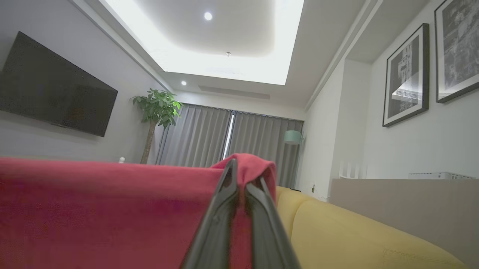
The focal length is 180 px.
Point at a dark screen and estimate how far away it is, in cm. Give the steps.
Pixel: (56, 97)
Edges: (46, 122), (66, 59)
Apparent span = √((66 - 46)² + (122 - 59)²) = 66 px
Real span ≈ 71.8 cm
Depth = focal length · real span / apparent span = 180 · 71.8 / 66 = 195.8 cm
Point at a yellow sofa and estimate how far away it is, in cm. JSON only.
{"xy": [355, 231], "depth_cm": 63.9}
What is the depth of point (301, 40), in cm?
207.9
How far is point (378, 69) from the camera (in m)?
1.709
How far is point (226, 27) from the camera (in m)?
2.265
